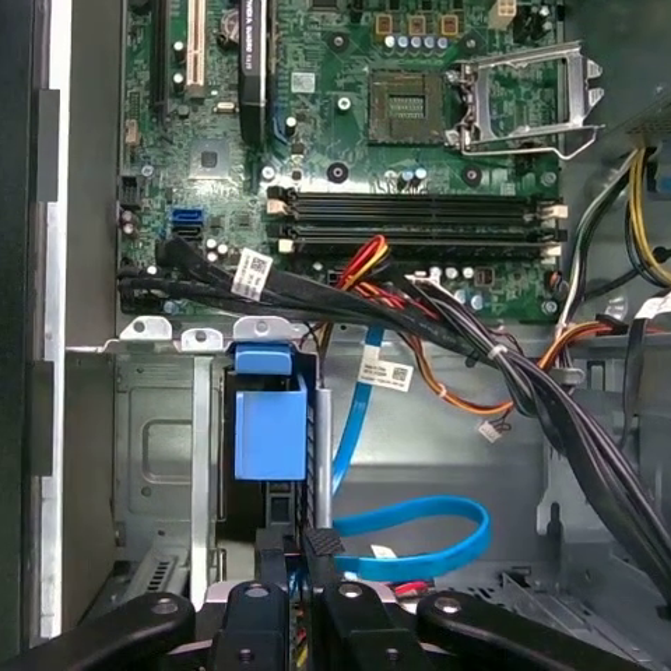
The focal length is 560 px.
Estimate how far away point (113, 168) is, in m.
0.29
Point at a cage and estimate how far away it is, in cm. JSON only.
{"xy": [164, 463], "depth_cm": 31.7}
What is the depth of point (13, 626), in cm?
14.5
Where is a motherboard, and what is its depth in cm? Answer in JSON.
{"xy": [373, 139], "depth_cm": 30.7}
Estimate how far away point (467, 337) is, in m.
0.25
